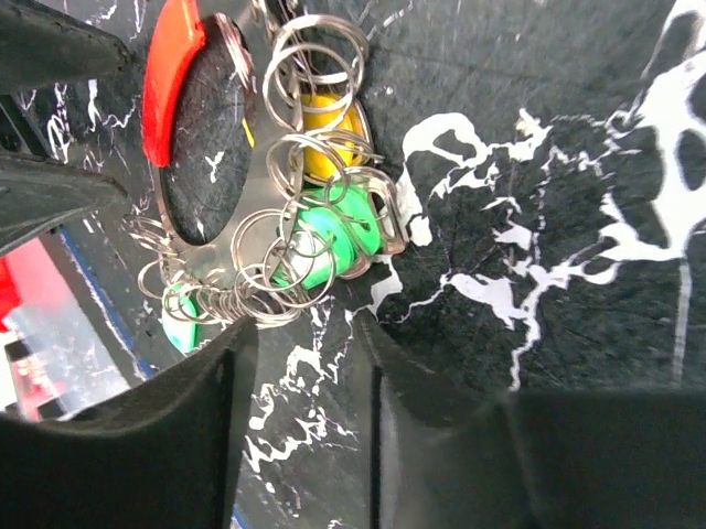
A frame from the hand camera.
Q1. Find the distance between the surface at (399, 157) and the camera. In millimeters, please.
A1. 123 mm, roughly.

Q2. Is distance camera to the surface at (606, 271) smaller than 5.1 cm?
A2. no

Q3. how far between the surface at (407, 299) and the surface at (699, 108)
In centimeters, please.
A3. Roughly 7.9 cm.

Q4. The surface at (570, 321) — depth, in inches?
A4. Maybe 4.2 in.

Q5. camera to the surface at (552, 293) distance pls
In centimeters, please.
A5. The depth is 10.8 cm.

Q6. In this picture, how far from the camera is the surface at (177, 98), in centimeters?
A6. 18.0 cm.

